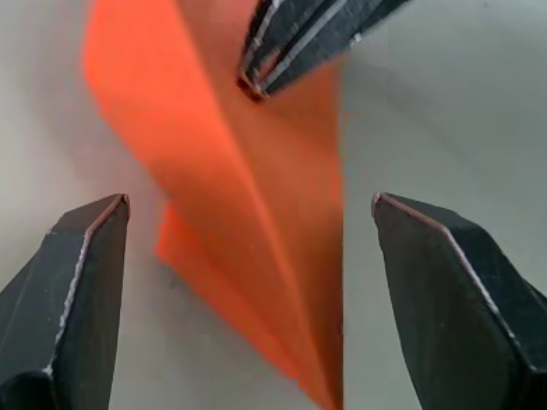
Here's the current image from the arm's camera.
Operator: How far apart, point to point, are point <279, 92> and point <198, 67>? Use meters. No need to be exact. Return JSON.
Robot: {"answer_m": 0.03}
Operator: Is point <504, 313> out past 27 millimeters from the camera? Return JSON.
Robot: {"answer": true}
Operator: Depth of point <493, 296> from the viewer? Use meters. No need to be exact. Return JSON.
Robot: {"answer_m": 0.07}
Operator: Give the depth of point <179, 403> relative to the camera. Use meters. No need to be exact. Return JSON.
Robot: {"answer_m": 0.10}
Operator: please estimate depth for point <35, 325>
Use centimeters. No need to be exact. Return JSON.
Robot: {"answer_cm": 6}
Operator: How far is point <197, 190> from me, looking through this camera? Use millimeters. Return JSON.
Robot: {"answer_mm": 102}
